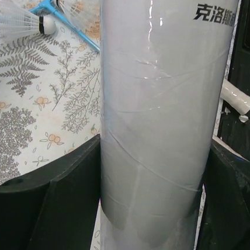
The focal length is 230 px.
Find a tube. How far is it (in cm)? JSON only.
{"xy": [160, 86], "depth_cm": 9.0}
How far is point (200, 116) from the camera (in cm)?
9.9
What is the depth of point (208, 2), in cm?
8.2
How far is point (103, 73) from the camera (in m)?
0.103
